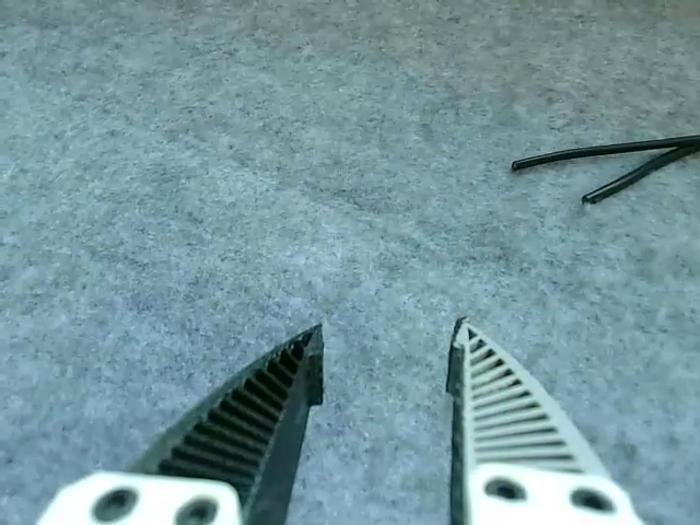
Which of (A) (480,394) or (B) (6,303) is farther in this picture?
(B) (6,303)

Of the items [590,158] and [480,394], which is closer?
[480,394]

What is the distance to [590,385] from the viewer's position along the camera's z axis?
0.561 feet

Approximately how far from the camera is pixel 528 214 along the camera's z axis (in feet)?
0.683

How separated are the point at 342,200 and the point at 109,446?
0.418 feet

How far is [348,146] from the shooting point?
0.231 m

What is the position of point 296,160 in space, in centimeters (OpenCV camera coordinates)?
(-2.5, -4.8, 22.7)

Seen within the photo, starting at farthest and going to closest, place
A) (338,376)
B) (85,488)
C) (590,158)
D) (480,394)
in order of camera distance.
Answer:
(590,158) → (338,376) → (480,394) → (85,488)

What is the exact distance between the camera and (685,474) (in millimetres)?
156

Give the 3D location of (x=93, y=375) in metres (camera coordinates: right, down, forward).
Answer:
(-0.092, 0.039, 0.177)

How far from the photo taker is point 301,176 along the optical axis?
0.222 m

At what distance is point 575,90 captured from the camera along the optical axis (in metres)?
0.245

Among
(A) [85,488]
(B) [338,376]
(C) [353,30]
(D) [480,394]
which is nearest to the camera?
(A) [85,488]

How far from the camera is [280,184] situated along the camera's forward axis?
0.722 ft

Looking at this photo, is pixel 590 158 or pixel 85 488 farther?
pixel 590 158

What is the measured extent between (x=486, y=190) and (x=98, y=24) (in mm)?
238

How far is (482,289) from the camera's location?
19.1cm

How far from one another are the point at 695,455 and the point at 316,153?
0.184m

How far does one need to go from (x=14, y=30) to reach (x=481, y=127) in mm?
270

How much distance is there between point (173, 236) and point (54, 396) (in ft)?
0.240

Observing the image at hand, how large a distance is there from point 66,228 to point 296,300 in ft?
0.349

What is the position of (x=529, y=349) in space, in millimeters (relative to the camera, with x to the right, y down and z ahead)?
(64, 30, 178)

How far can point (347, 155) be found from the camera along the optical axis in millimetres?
228
